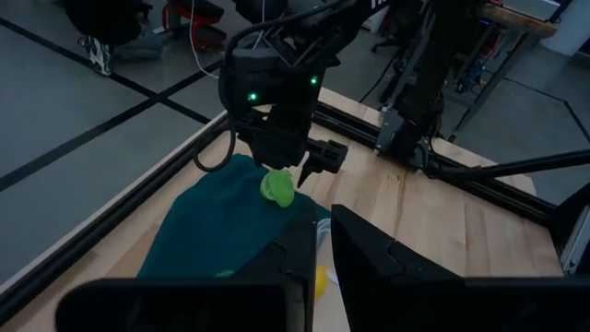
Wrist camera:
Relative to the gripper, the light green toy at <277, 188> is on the left.
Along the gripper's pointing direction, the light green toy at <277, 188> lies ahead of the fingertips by 14.5 inches.
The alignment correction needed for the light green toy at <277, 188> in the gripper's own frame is 1.7 inches to the left and 5.9 inches down.
